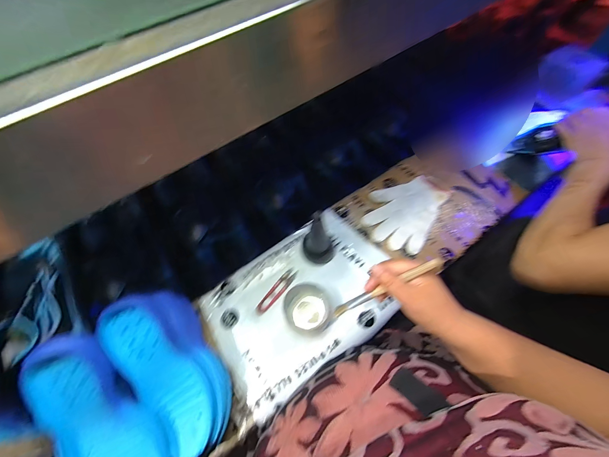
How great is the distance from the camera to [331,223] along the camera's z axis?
1.993 feet

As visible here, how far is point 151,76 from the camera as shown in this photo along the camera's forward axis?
0.602m

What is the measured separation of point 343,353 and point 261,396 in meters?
0.154

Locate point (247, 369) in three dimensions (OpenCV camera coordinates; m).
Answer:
(-0.098, 0.244, 0.474)

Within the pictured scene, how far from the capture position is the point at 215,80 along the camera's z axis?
0.652 metres

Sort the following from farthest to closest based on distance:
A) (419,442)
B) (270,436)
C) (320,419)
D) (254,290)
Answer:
(254,290), (270,436), (320,419), (419,442)

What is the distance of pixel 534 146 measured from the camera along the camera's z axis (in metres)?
0.625

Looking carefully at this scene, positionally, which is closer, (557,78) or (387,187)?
(387,187)

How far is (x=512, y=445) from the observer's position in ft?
0.625

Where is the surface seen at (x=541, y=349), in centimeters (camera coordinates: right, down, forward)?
(27.1, 13.8, 31.3)

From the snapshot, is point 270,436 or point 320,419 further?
point 270,436

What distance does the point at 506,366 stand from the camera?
1.004ft

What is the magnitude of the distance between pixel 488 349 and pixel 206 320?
44.4 cm

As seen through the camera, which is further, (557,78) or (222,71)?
(557,78)

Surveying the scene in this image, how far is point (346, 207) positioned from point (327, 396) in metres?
0.386

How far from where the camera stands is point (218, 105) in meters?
0.681

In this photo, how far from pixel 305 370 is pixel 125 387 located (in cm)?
26.2

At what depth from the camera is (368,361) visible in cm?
35.5

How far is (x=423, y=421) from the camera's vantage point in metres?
0.237

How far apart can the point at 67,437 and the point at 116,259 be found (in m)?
0.328

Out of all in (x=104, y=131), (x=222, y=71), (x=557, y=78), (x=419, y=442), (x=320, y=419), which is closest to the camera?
(x=419, y=442)

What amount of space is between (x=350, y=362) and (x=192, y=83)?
26.39 inches

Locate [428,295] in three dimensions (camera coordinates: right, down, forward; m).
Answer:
(0.149, 0.080, 0.328)
